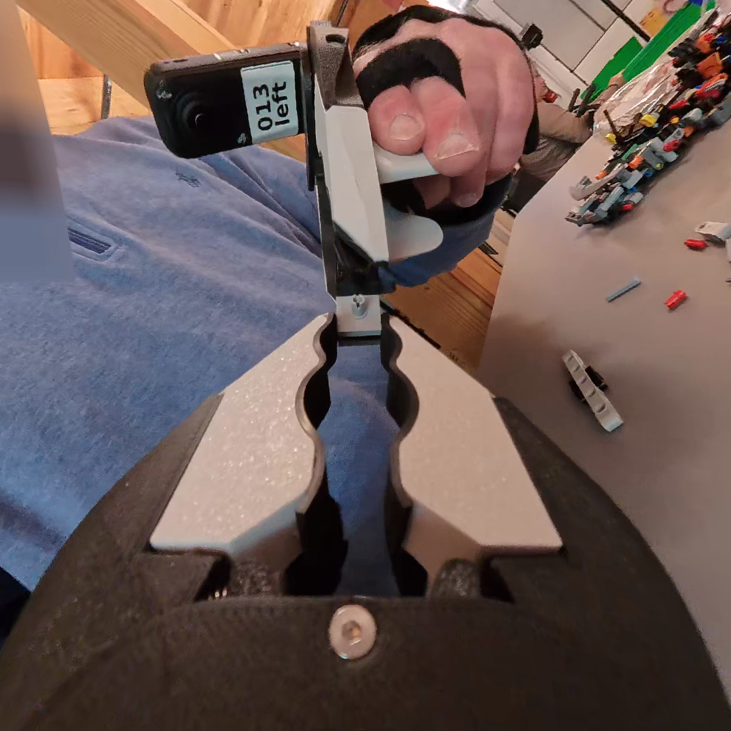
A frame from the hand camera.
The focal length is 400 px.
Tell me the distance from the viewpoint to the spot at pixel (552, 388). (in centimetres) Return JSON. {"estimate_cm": 27}
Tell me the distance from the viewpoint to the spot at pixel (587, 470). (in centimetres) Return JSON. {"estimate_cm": 20}
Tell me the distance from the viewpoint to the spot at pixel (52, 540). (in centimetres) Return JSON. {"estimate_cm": 22}
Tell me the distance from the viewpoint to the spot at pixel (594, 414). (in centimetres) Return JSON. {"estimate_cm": 22}
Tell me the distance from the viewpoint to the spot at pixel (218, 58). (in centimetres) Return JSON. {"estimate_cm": 20}
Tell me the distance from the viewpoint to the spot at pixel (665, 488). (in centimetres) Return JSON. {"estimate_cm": 16}
